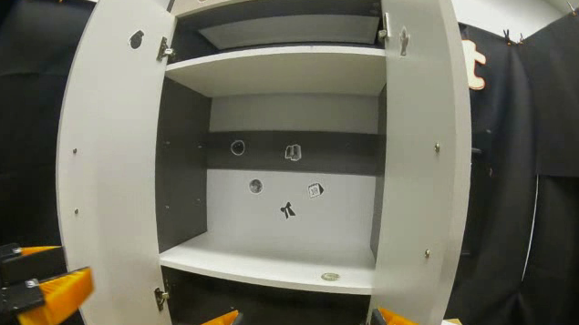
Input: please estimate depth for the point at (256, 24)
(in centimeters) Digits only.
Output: 65.6
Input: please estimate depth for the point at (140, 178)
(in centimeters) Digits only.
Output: 53.4
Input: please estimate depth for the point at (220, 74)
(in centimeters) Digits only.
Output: 60.2
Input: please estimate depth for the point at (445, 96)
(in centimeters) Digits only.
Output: 20.1
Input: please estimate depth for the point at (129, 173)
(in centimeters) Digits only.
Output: 50.0
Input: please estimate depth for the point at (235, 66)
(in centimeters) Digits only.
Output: 55.1
